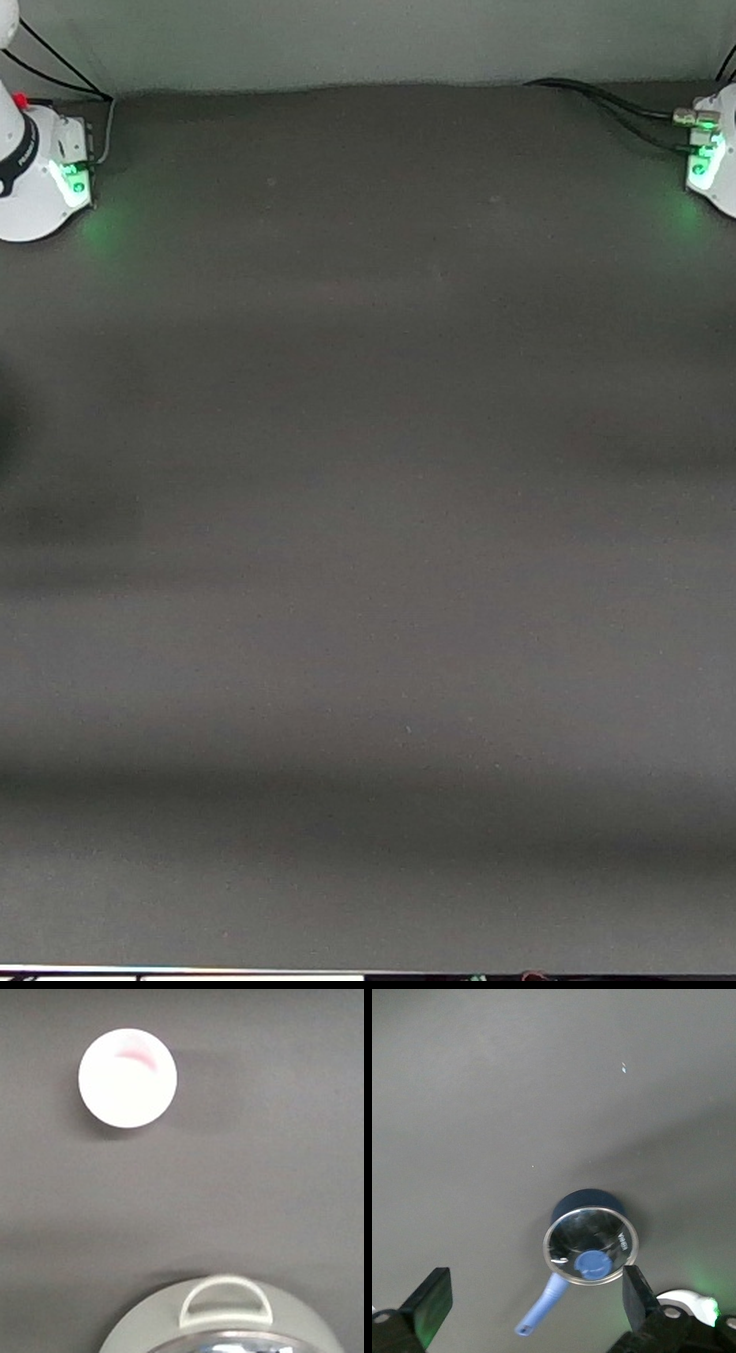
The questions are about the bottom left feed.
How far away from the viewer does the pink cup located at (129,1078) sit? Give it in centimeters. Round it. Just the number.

51

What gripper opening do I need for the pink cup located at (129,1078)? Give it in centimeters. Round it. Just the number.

8

